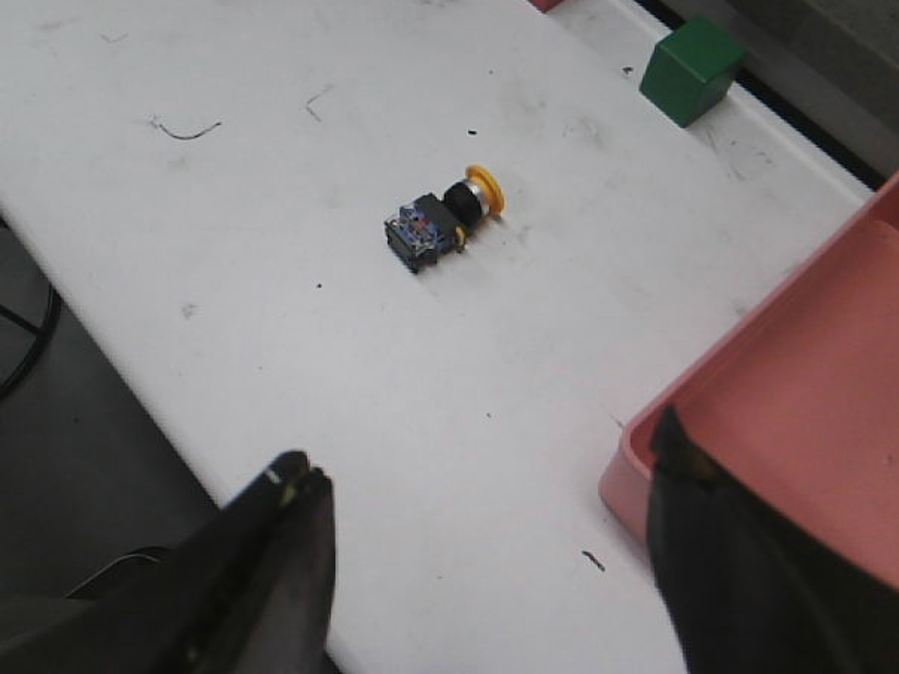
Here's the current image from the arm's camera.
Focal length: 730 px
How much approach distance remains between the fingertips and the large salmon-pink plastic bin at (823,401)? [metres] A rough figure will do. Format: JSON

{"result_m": 0.31}

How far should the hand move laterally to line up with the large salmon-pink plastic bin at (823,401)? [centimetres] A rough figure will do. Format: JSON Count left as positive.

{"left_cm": -21}

